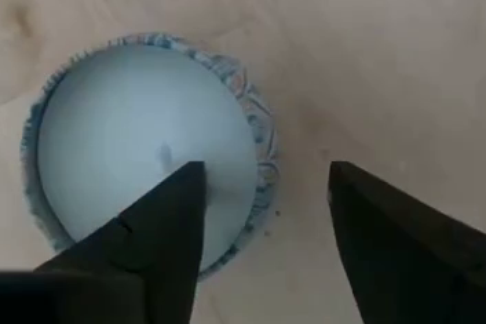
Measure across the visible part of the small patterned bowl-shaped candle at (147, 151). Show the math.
True size: about 6.0 cm
Endpoints: (26, 121), (276, 183)
Size in the image = sqrt((276 - 26)^2 + (183 - 121)^2) = 258 px
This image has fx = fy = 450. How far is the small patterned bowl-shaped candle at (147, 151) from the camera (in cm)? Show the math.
Distance from the camera = focal length * true size / size in the image = 450 * 6.0 / 258 = 10.5 cm
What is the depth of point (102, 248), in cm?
6.3
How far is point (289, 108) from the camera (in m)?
0.128
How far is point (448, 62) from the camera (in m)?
0.120
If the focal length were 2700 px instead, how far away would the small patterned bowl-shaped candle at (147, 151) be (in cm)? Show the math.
Distance from the camera = focal length * true size / size in the image = 2700 * 6.0 / 258 = 62.8 cm
